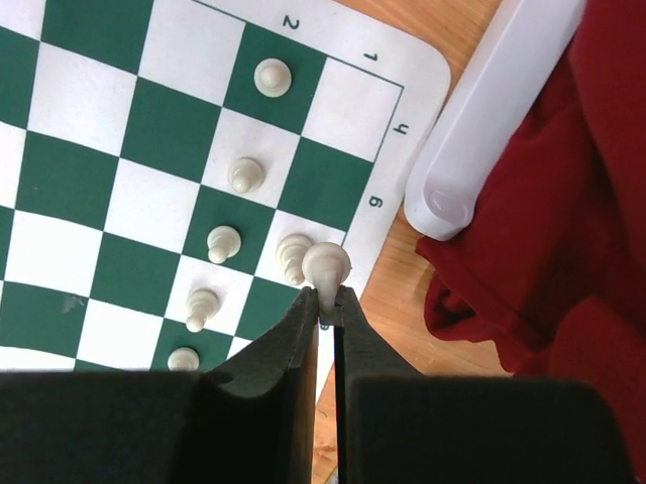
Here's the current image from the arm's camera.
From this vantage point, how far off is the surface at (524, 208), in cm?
17.5 cm.

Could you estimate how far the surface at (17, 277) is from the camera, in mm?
214 mm.

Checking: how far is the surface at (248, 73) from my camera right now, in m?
0.191 m.

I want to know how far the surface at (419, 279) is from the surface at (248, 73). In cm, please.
13.3 cm.

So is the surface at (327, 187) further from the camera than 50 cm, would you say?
No.

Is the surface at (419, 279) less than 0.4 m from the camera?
Yes.

